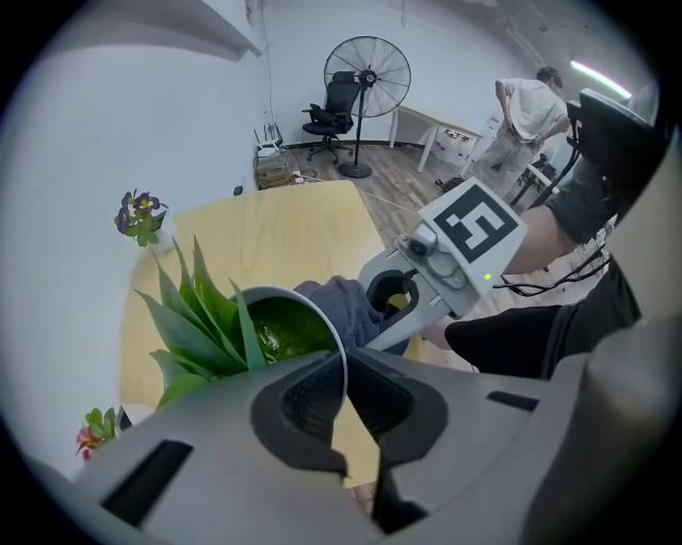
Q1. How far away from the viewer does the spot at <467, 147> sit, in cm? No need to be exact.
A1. about 184 cm

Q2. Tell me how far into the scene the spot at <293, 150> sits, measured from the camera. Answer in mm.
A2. about 2158 mm

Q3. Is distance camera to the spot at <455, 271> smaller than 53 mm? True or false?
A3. false

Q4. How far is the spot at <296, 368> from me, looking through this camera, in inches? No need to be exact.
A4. about 3 in

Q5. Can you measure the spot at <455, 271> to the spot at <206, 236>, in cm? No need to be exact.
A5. about 44 cm

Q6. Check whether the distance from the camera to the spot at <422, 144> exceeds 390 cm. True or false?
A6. false

